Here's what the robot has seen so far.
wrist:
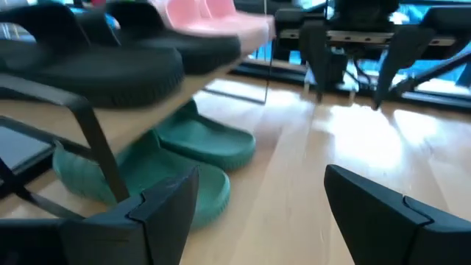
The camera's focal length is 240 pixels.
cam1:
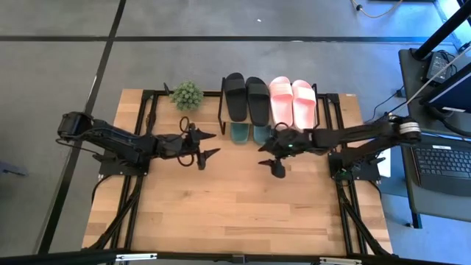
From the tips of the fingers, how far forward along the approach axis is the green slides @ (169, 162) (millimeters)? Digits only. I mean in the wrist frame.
191
